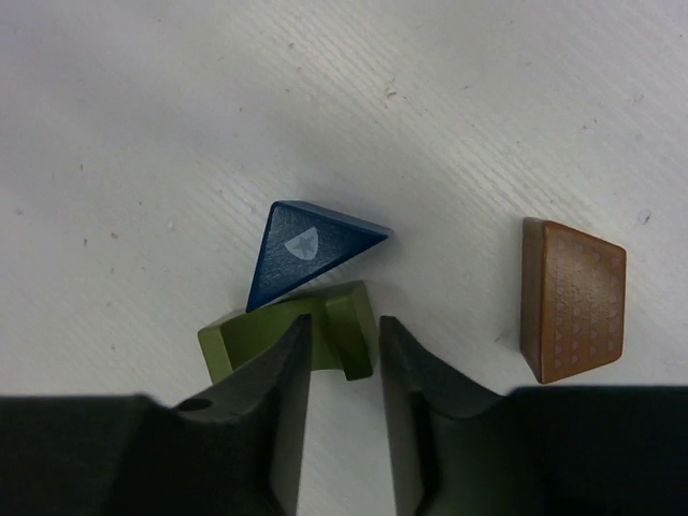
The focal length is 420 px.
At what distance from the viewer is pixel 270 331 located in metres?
0.151

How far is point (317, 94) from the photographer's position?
161mm

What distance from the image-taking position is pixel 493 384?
16.2 centimetres

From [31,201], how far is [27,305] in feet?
0.164

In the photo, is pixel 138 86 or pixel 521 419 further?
pixel 138 86

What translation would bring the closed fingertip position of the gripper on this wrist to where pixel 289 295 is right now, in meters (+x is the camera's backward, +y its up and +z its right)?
(-0.019, 0.006, -0.024)

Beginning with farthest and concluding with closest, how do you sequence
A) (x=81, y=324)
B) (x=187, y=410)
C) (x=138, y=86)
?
(x=81, y=324)
(x=138, y=86)
(x=187, y=410)

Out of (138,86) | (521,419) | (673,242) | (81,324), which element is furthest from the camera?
(81,324)

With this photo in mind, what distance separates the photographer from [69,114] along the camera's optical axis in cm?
18.3

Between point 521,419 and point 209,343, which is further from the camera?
point 209,343

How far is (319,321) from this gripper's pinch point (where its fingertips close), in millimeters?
10

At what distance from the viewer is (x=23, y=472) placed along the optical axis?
3.1cm

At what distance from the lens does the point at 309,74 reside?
0.160 m

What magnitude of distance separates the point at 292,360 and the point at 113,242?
0.423 feet

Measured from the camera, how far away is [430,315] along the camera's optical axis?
0.163 metres

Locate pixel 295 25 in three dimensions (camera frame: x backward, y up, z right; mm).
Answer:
(-159, 91, -22)

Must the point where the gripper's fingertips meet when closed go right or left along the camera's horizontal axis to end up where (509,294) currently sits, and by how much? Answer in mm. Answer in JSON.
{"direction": "right", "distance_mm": 59}

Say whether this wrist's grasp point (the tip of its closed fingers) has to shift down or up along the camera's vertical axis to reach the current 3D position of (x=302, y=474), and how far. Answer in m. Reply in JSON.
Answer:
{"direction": "down", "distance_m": 0.073}

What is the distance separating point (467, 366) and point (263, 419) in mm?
115

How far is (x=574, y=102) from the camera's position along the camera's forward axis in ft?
0.473

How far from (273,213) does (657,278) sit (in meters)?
0.135

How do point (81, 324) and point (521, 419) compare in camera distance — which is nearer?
point (521, 419)

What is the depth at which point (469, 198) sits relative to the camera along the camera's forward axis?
0.155m

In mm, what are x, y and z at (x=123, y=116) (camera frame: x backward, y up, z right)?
(-178, 63, -98)

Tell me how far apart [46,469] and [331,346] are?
0.388ft

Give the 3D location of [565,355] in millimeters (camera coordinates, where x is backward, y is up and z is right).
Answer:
(-128, -28, 65)

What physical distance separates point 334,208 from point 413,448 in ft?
0.361
